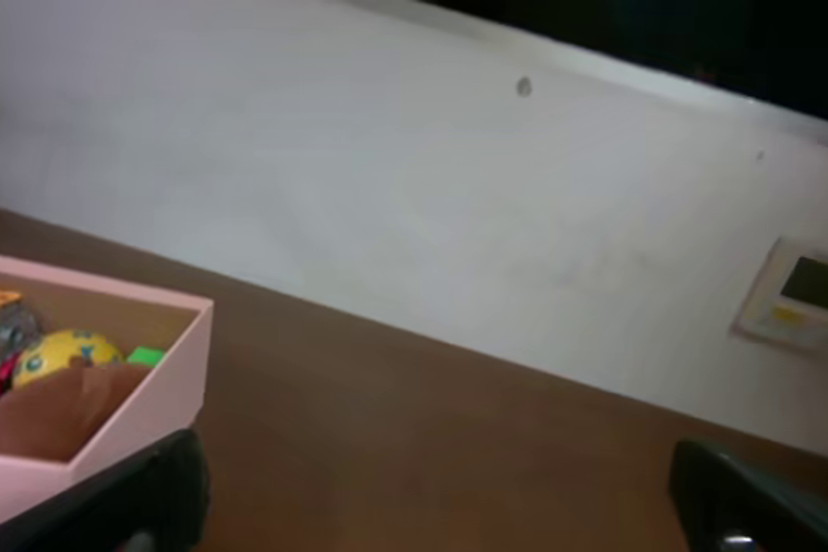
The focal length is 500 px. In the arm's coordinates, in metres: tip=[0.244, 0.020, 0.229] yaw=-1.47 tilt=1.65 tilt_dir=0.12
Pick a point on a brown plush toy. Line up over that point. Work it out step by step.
Brown plush toy: pixel (45, 419)
Where the gripper would land: below the image
Error right in the image ≈ -0.196 m
Error up in the image ≈ 0.163 m
Image right, in the arm's axes = (cos(yaw), sin(yaw)) = (cos(-1.47), sin(-1.47)) = (0.101, -0.995)
Image up, in the arm's axes = (-sin(yaw), cos(yaw)) = (0.995, 0.101)
Move = error right × image right + error up × image up = -0.196 × (0.101, -0.995) + 0.163 × (0.995, 0.101) = (0.142, 0.211) m
New position = tip + move = (0.244, 0.020) + (0.142, 0.211) = (0.386, 0.231) m
Length of the move = √(0.142² + 0.211²) = 0.254 m
Lined up before the move (within 0.02 m)? 0.254 ≥ 0.02, so no
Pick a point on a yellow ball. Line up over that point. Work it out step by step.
Yellow ball: pixel (69, 344)
Where the gripper would land: below the image
Error right in the image ≈ -0.237 m
Error up in the image ≈ 0.240 m
Image right, in the arm's axes = (cos(yaw), sin(yaw)) = (cos(-1.47), sin(-1.47)) = (0.101, -0.995)
Image up, in the arm's axes = (-sin(yaw), cos(yaw)) = (0.995, 0.101)
Move = error right × image right + error up × image up = -0.237 × (0.101, -0.995) + 0.240 × (0.995, 0.101) = (0.215, 0.260) m
New position = tip + move = (0.244, 0.020) + (0.215, 0.260) = (0.459, 0.280) m
Length of the move = √(0.215² + 0.260²) = 0.337 m
Lined up before the move (within 0.02 m)? 0.337 ≥ 0.02, so no
